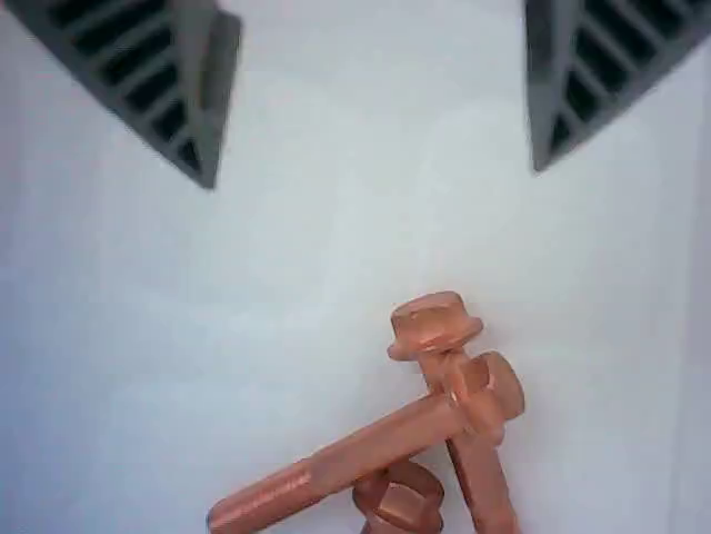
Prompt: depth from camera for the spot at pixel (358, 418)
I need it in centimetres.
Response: 22.7 centimetres

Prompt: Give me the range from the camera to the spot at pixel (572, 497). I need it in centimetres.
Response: 21.6 centimetres

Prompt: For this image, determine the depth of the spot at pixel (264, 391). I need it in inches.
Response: 9.1 inches

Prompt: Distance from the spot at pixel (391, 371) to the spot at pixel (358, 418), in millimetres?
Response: 26 millimetres

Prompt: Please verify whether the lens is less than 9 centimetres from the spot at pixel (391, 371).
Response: no

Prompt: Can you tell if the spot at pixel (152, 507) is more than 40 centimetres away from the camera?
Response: no

